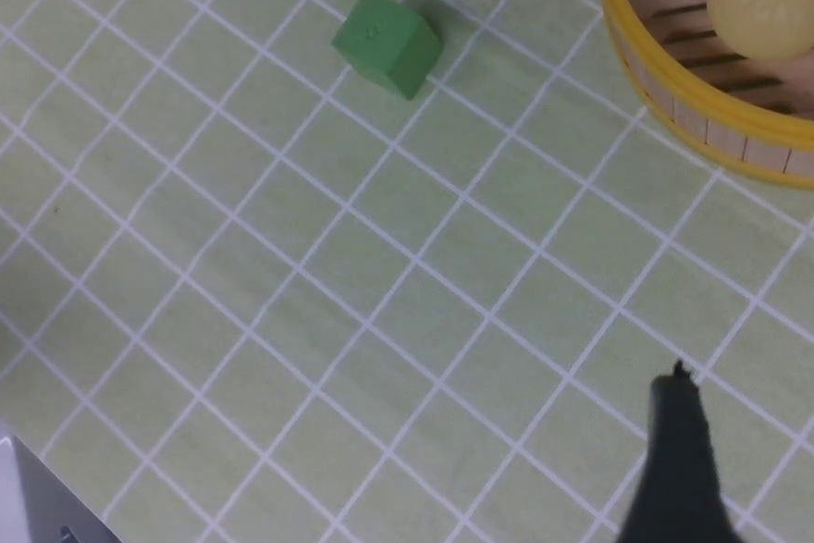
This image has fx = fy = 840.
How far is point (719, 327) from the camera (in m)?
0.378
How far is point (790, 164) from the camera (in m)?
0.359
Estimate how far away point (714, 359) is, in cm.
37.5
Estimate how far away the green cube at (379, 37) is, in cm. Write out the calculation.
Real size ~ 4.8 cm
Endpoints: (347, 17), (430, 70)
Size in the image = sqrt((430 - 347)**2 + (70 - 17)**2) = 98 px
Depth = focal length * real size / size in the image = 840 * 4.8 / 98 = 41.1 cm
